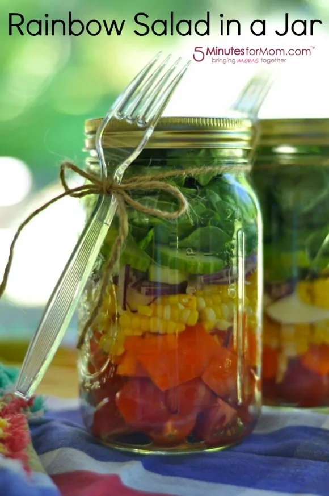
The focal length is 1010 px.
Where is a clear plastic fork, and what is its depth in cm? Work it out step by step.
Pixel: (103, 214)
Edge pixels: (24, 396), (160, 52)
Span in the image = √((160 − 24)² + (396 − 52)²) = 370 px
True span ≈ 18.7 cm
Depth = focal length × true span ÷ span in the image = 1010 × 18.7 ÷ 370 = 51.0 cm
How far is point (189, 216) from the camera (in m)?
0.52
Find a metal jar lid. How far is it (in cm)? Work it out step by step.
Pixel: (180, 132)
Edge pixels: (84, 130), (254, 134)
Span in the image = √((254 − 84)² + (134 − 130)²) = 170 px
True span ≈ 8.7 cm
Depth = focal length × true span ÷ span in the image = 1010 × 8.7 ÷ 170 = 51.7 cm
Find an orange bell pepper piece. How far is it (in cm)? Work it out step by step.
Pixel: (180, 358)
Edge pixels: (150, 375), (214, 340)
Span in the image = √((214 − 150)² + (375 − 340)²) = 73 px
True span ≈ 3.8 cm
Depth = focal length × true span ÷ span in the image = 1010 × 3.8 ÷ 73 = 52.6 cm
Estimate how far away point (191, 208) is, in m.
0.52
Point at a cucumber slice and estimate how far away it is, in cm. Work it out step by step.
Pixel: (188, 261)
Edge pixels: (156, 255), (223, 267)
Span in the image = √((223 − 156)² + (267 − 255)²) = 68 px
True span ≈ 3.5 cm
Depth = focal length × true span ÷ span in the image = 1010 × 3.5 ÷ 68 = 52.0 cm
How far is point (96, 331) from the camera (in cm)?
53.7
